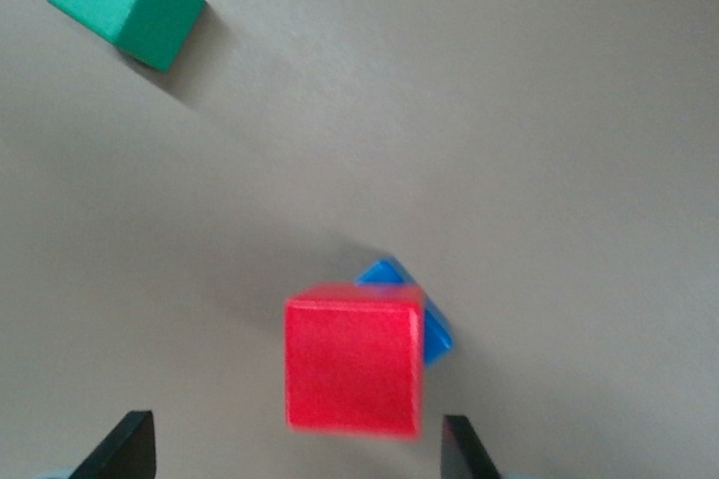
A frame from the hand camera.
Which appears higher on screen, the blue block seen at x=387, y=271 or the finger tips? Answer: The blue block seen at x=387, y=271.
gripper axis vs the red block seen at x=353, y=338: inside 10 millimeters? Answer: No.
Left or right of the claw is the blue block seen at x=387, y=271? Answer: Right.
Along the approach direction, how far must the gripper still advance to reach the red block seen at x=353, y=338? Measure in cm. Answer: 2.0 centimeters.
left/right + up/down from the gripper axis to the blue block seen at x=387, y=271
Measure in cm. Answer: Right: 3.8 centimeters, then up: 3.8 centimeters.
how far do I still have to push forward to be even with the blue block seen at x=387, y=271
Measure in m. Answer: 0.092 meters.
